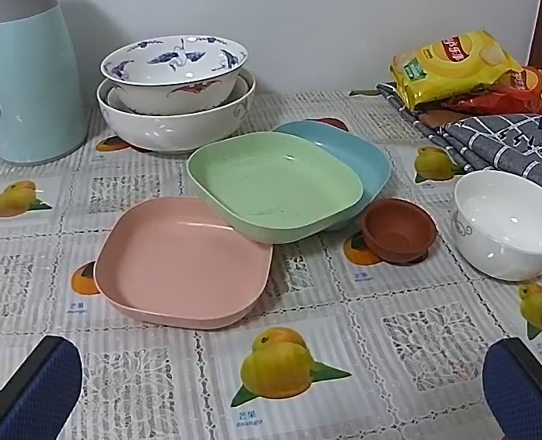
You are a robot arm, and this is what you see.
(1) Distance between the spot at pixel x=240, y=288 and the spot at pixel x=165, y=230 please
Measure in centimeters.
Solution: 10.1cm
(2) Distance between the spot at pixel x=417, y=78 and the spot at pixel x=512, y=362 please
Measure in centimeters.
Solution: 59.9cm
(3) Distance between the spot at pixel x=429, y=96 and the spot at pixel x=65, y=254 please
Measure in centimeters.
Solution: 50.6cm
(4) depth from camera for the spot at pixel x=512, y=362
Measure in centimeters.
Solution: 9.5cm
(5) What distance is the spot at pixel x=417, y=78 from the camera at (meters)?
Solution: 0.629m
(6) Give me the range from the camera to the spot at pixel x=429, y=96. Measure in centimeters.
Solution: 63.3cm
